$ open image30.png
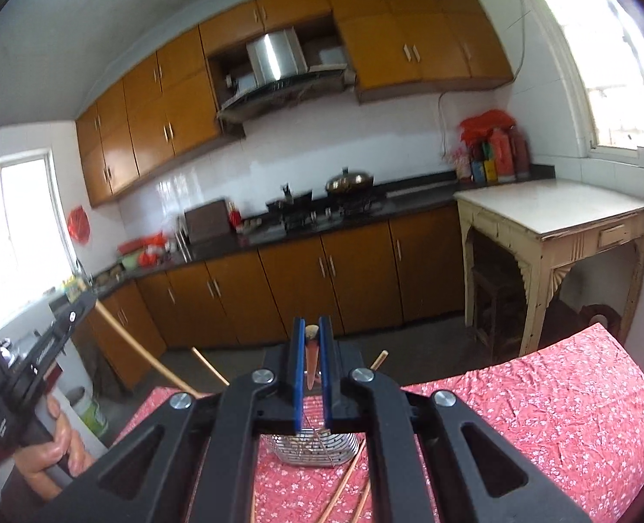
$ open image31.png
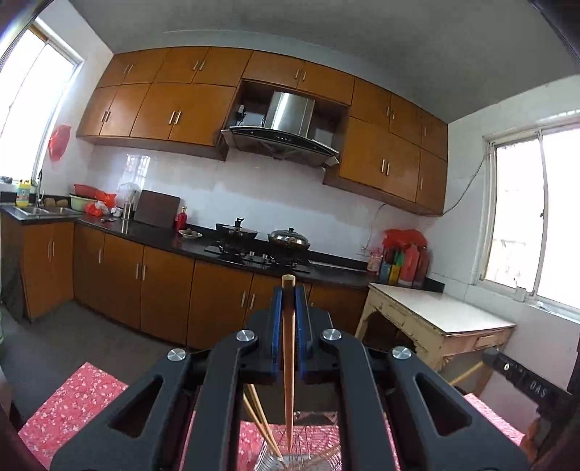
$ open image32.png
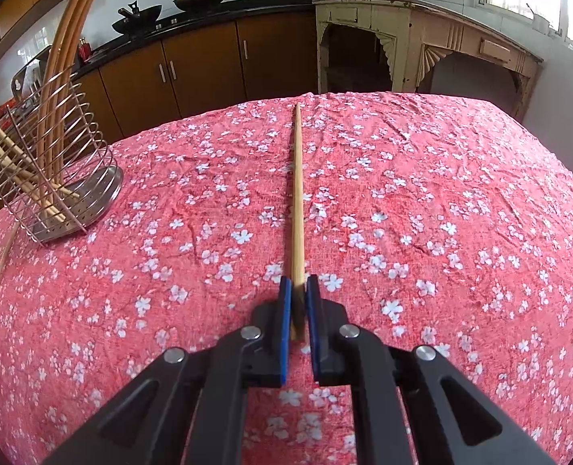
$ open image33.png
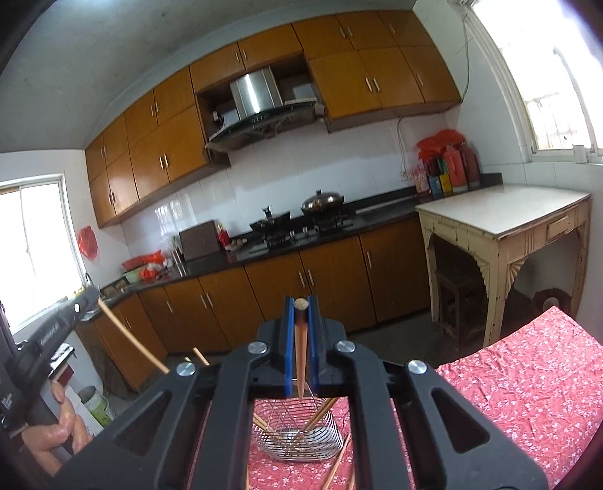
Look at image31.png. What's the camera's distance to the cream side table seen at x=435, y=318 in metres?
Around 0.8 metres.
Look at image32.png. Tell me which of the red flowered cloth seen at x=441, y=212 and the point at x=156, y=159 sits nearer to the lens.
It looks like the red flowered cloth seen at x=441, y=212 is nearer.
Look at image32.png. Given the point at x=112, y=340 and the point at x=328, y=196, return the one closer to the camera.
Should be the point at x=112, y=340.
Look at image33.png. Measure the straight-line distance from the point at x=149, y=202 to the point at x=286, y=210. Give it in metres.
Just about 1.3 metres.
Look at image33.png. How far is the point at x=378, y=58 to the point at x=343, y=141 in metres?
I get 0.8 metres.
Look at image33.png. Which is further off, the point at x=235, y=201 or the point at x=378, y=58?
The point at x=235, y=201, I'd say.
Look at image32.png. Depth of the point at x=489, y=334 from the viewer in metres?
0.1 metres from the camera.
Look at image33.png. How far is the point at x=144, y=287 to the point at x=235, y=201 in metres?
That's roughly 1.1 metres.
